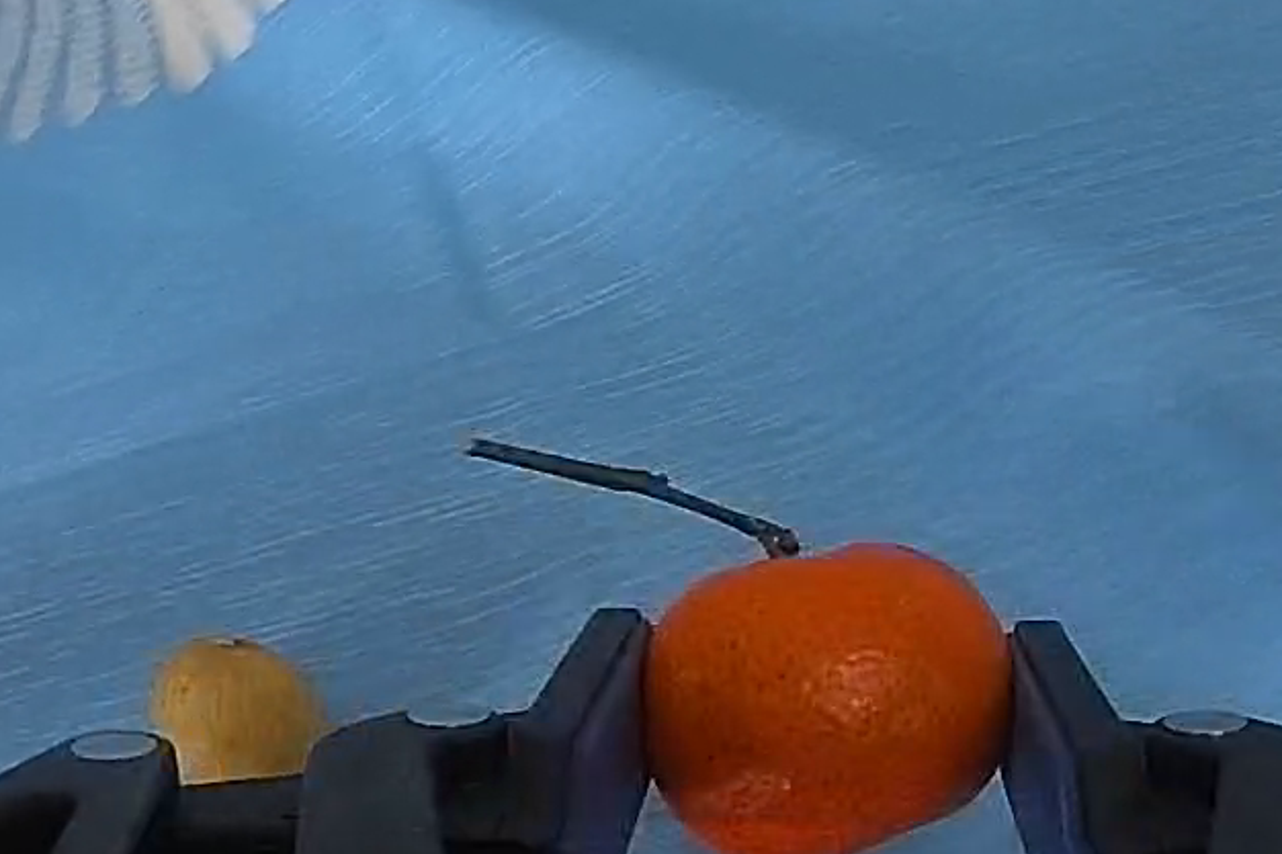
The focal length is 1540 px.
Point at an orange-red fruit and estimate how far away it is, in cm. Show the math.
Position in the image: (820, 699)
Edges: (803, 557), (852, 852)
Apparent size = √((852 - 803)² + (852 - 557)²) = 299 px
Physical size ≈ 2.5 cm
Distance = focal length · physical size / apparent size = 1540 · 2.5 / 299 = 12.9 cm
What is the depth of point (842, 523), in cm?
23.2
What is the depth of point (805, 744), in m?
0.12
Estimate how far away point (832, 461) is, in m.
0.24
